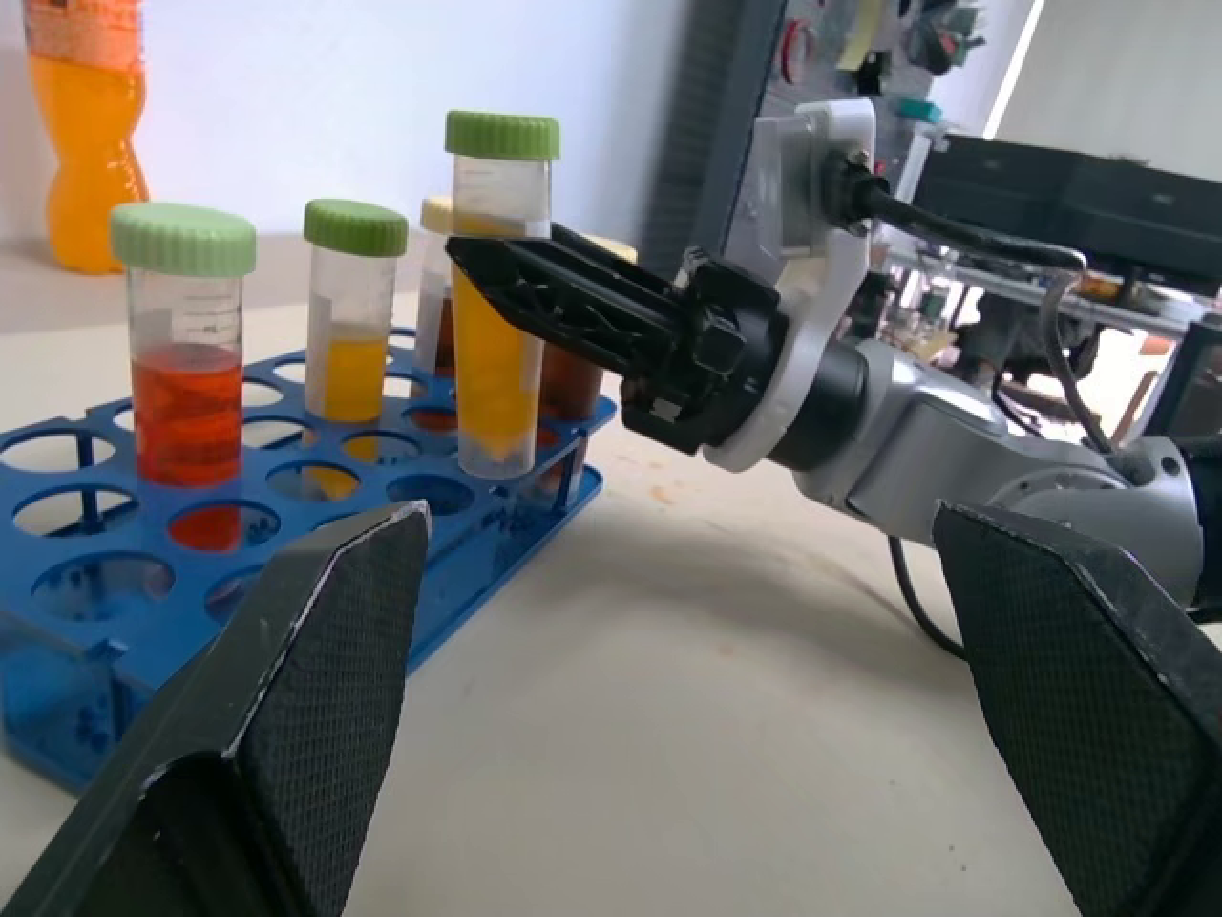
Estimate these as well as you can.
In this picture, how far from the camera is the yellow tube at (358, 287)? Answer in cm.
About 25.7 cm
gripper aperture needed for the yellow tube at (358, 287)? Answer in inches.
About 1.1 in
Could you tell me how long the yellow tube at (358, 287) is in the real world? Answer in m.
About 0.078 m
